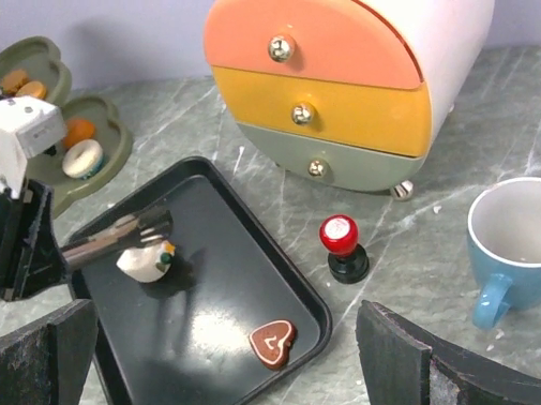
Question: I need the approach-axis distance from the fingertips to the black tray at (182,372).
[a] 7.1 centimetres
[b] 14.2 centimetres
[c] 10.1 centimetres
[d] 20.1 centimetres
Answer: [b]

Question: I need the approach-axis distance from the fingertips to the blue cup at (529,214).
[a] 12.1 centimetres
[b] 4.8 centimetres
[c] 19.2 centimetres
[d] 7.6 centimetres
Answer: [c]

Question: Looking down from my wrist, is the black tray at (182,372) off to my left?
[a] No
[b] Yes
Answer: [b]

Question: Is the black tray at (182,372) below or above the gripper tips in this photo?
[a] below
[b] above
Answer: [a]

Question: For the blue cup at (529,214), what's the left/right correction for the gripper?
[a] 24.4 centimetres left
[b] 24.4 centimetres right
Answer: [b]

